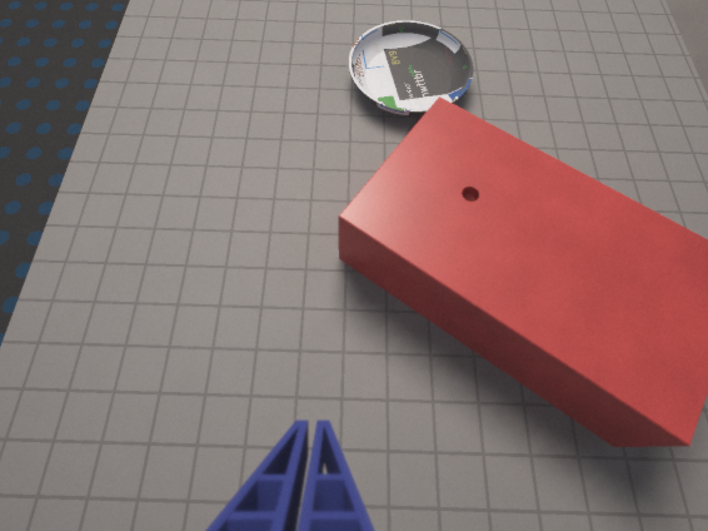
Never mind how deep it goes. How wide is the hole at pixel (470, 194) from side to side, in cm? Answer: 0.9 cm.
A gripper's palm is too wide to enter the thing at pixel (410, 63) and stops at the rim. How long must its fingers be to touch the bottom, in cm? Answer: 1.3 cm.
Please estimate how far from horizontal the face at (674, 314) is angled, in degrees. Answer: 0 deg.
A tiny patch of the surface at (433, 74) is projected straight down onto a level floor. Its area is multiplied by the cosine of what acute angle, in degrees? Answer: 0 deg.
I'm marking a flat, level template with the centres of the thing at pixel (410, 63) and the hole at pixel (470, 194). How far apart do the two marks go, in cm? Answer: 12.9 cm.
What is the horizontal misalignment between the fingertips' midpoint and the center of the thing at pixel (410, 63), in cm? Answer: 24.2 cm.
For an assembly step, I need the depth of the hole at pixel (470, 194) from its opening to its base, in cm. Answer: 0.7 cm.
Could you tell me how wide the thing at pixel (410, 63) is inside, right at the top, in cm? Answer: 8.3 cm.
